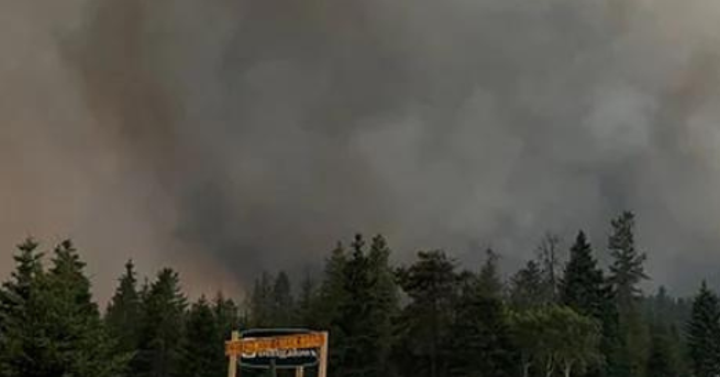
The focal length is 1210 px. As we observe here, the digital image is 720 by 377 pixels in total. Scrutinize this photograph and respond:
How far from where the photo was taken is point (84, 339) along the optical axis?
22034mm

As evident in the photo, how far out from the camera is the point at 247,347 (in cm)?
2325

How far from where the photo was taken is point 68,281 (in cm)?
2265

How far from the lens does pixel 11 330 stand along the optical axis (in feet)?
72.2

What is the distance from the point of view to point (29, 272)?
22671mm

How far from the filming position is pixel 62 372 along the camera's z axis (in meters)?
21.7
